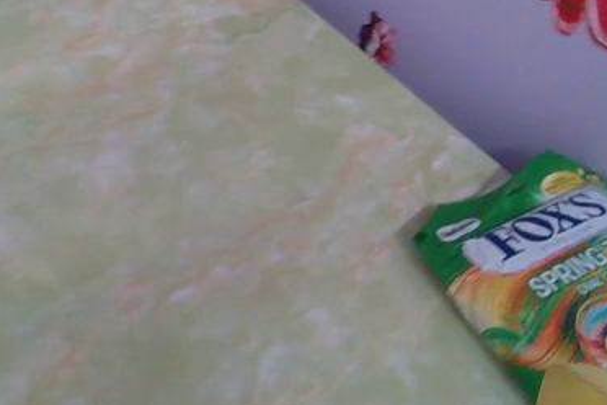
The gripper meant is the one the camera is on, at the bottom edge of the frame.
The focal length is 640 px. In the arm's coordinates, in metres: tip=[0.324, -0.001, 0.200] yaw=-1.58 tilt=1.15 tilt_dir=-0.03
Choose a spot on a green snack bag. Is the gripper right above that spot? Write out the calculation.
Green snack bag: at (573, 284)
Going straight down, the gripper lands: below the picture
Offset right in the picture ≈ 0.177 m
Offset up in the picture ≈ 0.118 m
Picture right, in the arm's axes = (cos(yaw), sin(yaw)) = (cos(-1.58), sin(-1.58)) = (-0.009, -1.000)
Picture up, in the arm's axes = (-sin(yaw), cos(yaw)) = (1.000, -0.009)
Move = offset right × picture right + offset up × picture up = 0.177 × (-0.009, -1.000) + 0.118 × (1.000, -0.009) = (0.116, -0.178) m
Goal = tip + move = (0.324, -0.001) + (0.116, -0.178) = (0.440, -0.179) m
Length of the move = √(0.116² + (-0.178)²) = 0.212 m
Lined up (within 0.02 m)? 0.212 ≥ 0.02, so no
